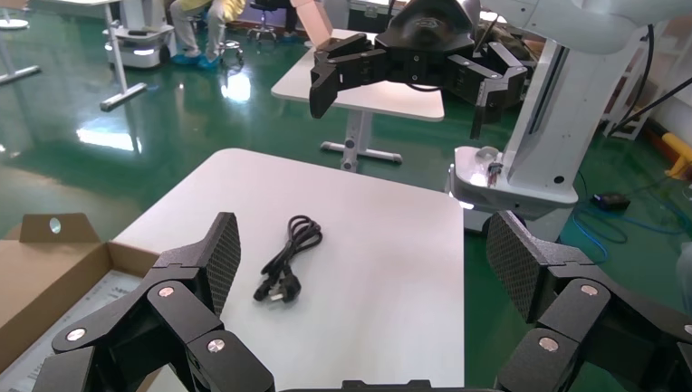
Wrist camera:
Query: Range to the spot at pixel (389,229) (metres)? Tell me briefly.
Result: From the viewpoint of this photo, the spot at pixel (389,229) is 0.790m away.
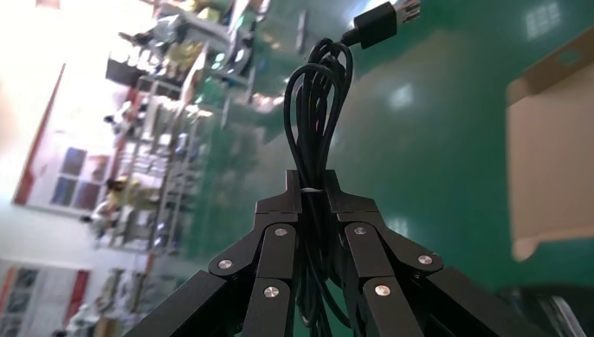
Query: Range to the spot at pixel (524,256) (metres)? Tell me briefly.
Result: From the viewpoint of this photo, the spot at pixel (524,256) is 0.595m away.
